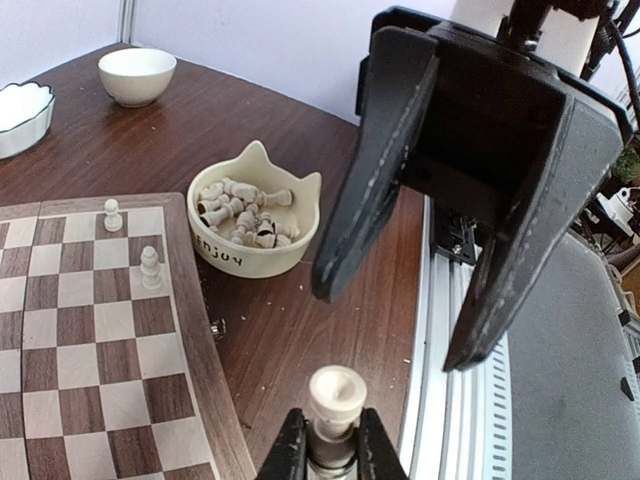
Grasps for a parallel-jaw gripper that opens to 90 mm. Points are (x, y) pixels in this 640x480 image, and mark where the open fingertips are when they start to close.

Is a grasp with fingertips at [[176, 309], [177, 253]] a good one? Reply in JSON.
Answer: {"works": false, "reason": "slips"}

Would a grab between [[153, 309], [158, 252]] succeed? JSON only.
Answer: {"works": true}

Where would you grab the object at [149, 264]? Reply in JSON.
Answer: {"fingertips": [[132, 274], [173, 278]]}

